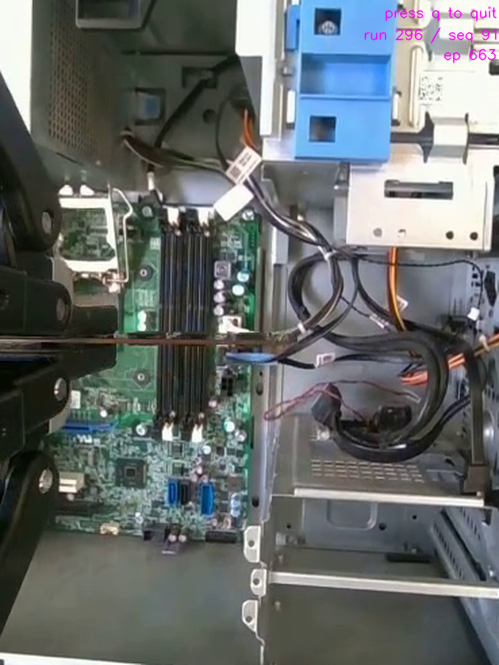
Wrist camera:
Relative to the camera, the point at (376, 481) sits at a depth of 267 millimeters.
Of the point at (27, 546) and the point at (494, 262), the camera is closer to the point at (27, 546).
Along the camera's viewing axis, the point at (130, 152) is 367 millimeters out.
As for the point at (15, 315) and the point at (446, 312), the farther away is the point at (446, 312).
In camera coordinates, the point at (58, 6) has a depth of 253 millimeters.
